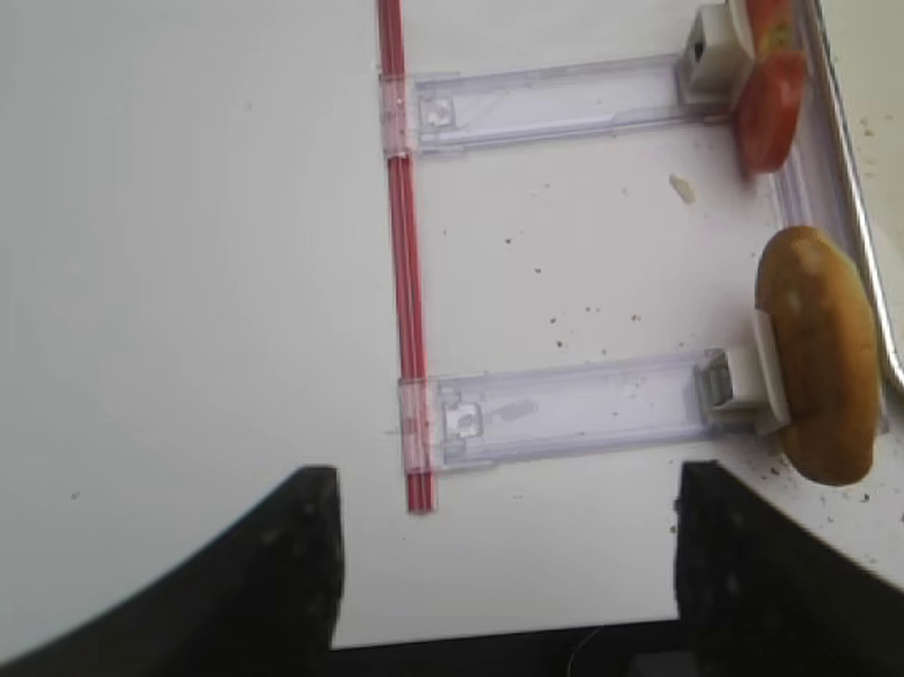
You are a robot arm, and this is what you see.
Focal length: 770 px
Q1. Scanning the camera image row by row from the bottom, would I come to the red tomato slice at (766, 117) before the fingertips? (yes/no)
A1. no

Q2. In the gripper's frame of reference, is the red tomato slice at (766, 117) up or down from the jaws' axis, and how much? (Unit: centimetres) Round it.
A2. 4 cm up

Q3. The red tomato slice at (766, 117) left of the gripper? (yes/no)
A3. no

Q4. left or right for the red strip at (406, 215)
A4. left

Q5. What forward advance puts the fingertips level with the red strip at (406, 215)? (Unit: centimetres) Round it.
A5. 23 cm

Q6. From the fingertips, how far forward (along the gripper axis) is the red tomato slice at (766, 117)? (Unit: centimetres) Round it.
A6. 20 cm

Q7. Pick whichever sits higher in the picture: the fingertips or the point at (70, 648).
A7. the fingertips

